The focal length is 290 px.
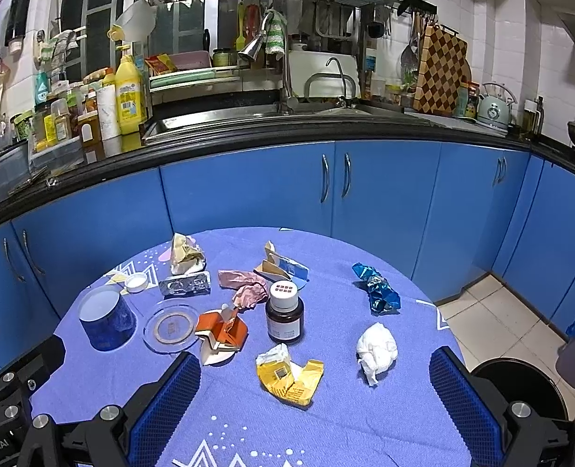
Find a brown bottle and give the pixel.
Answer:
(284, 313)

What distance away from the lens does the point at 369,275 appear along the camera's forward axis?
386mm

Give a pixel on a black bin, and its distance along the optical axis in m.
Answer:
[520, 387], 0.311 m

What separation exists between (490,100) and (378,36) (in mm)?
713

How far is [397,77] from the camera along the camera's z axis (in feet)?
3.696

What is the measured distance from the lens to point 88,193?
452 mm

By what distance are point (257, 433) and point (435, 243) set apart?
0.918 metres

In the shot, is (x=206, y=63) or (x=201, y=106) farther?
(x=201, y=106)

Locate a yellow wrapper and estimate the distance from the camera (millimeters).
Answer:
[289,375], 263 millimeters

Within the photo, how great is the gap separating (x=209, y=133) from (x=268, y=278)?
311 millimetres

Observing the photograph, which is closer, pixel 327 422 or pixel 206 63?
pixel 327 422

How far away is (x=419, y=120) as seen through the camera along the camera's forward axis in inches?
29.24

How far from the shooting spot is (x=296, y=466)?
189 mm

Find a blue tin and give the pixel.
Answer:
(106, 319)

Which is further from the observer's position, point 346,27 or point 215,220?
point 346,27

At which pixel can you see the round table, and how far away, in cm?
(361, 438), 20.9 cm

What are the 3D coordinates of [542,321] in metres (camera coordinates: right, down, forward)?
(1.281, 0.400, 0.969)

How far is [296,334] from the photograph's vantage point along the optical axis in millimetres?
314

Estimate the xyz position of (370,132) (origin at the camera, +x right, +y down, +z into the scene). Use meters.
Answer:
(0.190, -0.244, 0.632)

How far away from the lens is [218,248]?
0.503 meters

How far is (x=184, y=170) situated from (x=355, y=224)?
0.449 m

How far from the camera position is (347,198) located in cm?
69.7

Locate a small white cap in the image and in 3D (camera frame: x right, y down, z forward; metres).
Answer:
(135, 282), at (-0.246, 0.070, 0.410)
